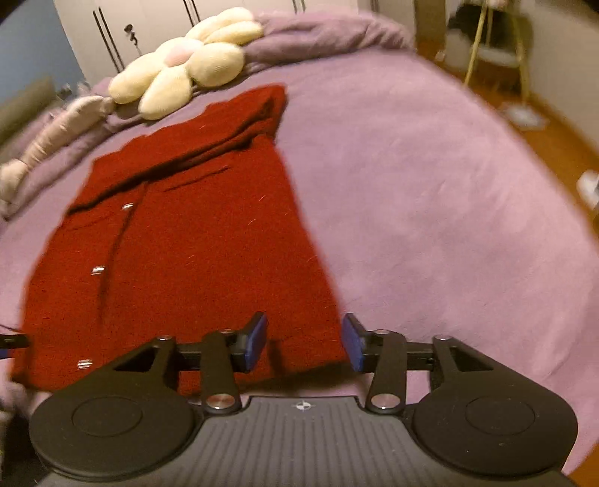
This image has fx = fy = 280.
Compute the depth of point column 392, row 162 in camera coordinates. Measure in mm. Point column 392, row 162 has a depth from the camera of 278 millimetres.
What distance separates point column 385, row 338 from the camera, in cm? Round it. From the lens, point column 385, row 338 is about 9 centimetres away.
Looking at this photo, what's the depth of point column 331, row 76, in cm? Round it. Relative to the camera, point column 331, row 76 sits at a depth of 51 centimetres.
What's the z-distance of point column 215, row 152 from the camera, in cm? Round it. The z-distance from the camera to point column 215, row 152 is 36 centimetres.
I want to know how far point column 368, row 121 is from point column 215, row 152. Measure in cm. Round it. Point column 368, row 121 and point column 215, row 152 are 22 centimetres apart.
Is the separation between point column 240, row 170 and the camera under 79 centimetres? Yes
